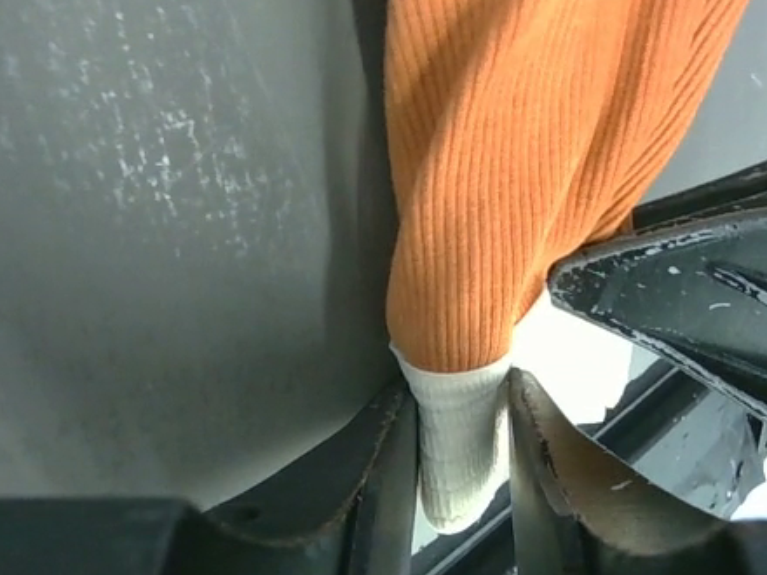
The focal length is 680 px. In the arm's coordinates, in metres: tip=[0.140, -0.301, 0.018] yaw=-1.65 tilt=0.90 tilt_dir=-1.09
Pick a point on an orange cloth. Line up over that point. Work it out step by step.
Orange cloth: pixel (563, 11)
Where the gripper would land: (459, 386)
Gap right in the image ≈ 0.010 m
Gap up in the image ≈ 0.076 m
Image right, in the arm's axes = (cos(yaw), sin(yaw)) = (cos(-1.65), sin(-1.65)) = (-0.079, -0.997)
Image up, in the arm's axes = (-sin(yaw), cos(yaw)) = (0.997, -0.079)
Move = gap right * image right + gap up * image up = 0.010 * (-0.079, -0.997) + 0.076 * (0.997, -0.079) = (0.075, -0.016) m
Target = tip + move = (0.140, -0.301) + (0.075, -0.016) = (0.215, -0.317) m
Distance to move = sqrt(0.075^2 + (-0.016)^2) = 0.077 m
Lined up before the move (within 0.02 m)? 0.077 >= 0.02, so no
